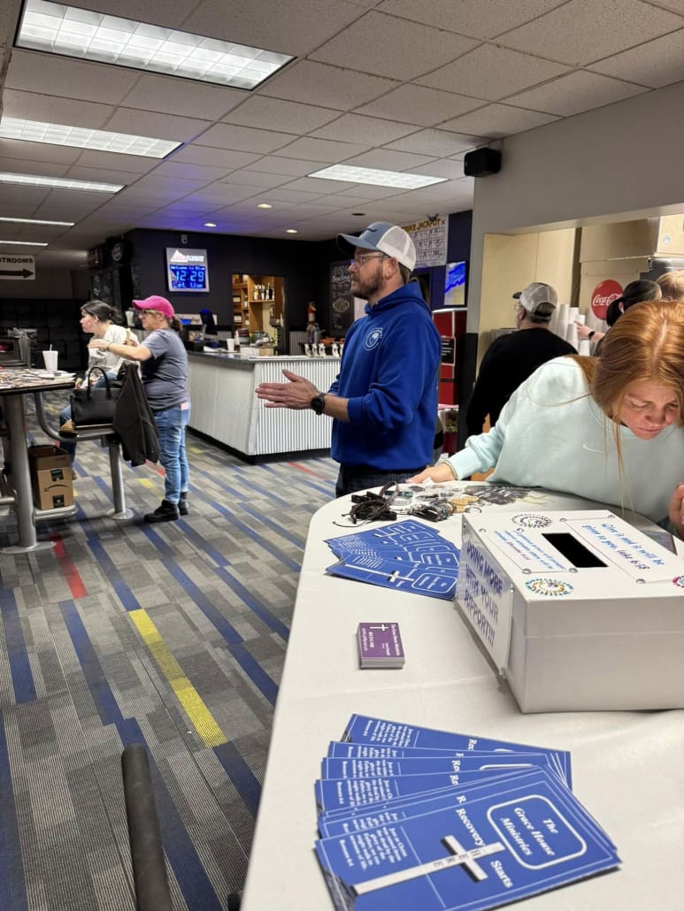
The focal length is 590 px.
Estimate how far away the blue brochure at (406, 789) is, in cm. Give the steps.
Edges: (316, 783), (520, 771)
True size ≈ 23.2 cm
Size in the image = √((520 − 316)² + (783 − 771)²) = 204 px
Depth = focal length × true size / size in the image = 590 × 23.2 / 204 = 67.1 cm
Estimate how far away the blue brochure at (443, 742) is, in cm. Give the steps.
Edges: (346, 726), (571, 769)
True size ≈ 29.0 cm
Size in the image = √((571 − 346)² + (769 − 726)²) = 229 px
Depth = focal length × true size / size in the image = 590 × 29.0 / 229 = 74.7 cm
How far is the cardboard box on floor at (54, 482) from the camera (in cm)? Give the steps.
Edges: (47, 444), (55, 509)
True size ≈ 40.7 cm
Size in the image = √((55 − 47)² + (509 − 444)²) = 65 px
Depth = focal length × true size / size in the image = 590 × 40.7 / 65 = 369.4 cm
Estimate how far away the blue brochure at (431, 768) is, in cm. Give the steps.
Edges: (320, 765), (570, 771)
True size ≈ 29.7 cm
Size in the image = √((570 − 320)² + (771 − 765)²) = 250 px
Depth = focal length × true size / size in the image = 590 × 29.7 / 250 = 70.1 cm
